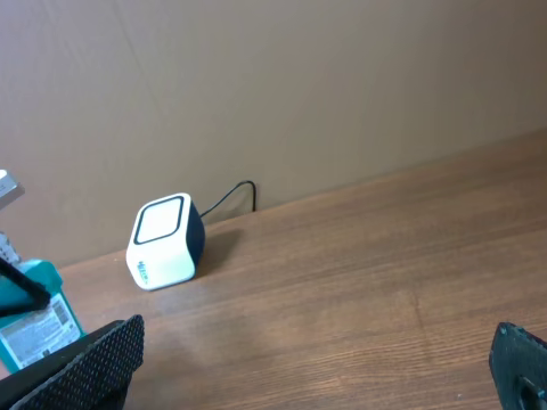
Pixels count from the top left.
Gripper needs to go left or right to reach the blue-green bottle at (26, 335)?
Left.
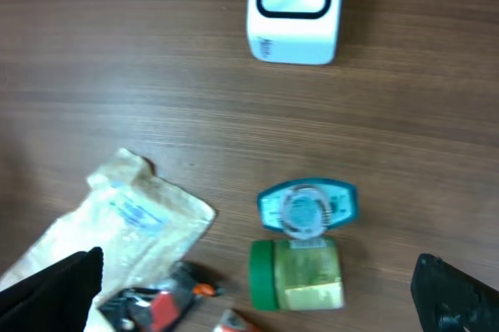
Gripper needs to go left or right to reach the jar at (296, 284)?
Right.
